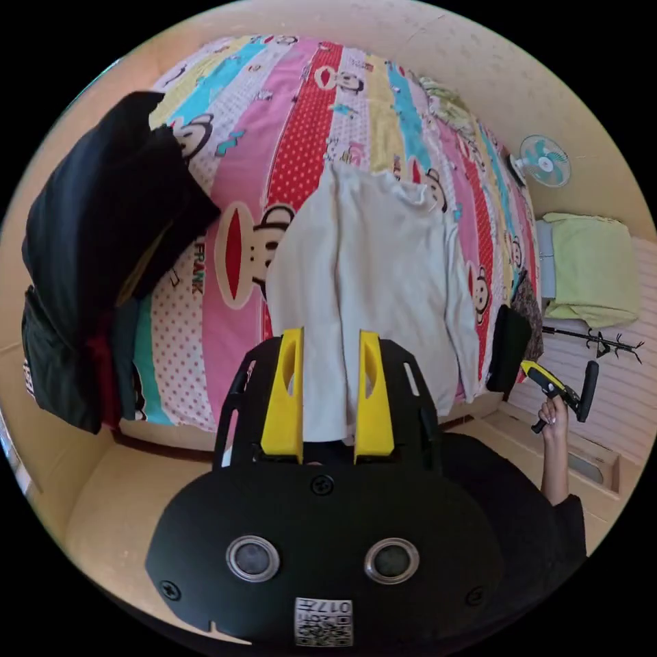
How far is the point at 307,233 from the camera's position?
11.93 inches

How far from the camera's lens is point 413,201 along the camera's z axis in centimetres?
37.0

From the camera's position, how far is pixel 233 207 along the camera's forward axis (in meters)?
0.268

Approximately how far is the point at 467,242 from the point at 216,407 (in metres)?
0.759

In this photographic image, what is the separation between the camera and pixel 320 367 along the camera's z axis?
0.344m

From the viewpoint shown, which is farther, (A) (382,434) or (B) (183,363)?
(B) (183,363)

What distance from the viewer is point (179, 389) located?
0.889 feet

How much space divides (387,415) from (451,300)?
0.464m

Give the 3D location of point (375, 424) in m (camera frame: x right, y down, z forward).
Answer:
(0.017, 0.035, 0.069)

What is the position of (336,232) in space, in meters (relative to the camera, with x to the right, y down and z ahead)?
(0.007, -0.185, 0.318)

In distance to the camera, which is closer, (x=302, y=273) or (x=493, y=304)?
(x=302, y=273)

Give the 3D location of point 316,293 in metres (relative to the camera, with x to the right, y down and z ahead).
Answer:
(-0.028, -0.072, 0.325)

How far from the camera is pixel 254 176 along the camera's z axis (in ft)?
0.873

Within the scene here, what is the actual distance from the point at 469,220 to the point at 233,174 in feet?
2.128

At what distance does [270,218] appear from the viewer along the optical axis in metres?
0.290

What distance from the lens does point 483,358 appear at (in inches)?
21.54

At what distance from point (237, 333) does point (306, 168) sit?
33.9cm

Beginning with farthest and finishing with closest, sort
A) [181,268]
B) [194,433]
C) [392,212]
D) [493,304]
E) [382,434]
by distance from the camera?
[194,433], [493,304], [392,212], [181,268], [382,434]

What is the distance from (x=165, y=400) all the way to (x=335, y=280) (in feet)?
1.271

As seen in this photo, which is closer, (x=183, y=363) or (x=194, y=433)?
(x=183, y=363)

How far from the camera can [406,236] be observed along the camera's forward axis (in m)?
0.366

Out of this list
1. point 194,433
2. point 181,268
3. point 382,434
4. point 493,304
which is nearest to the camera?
point 382,434

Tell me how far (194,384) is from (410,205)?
1.933ft
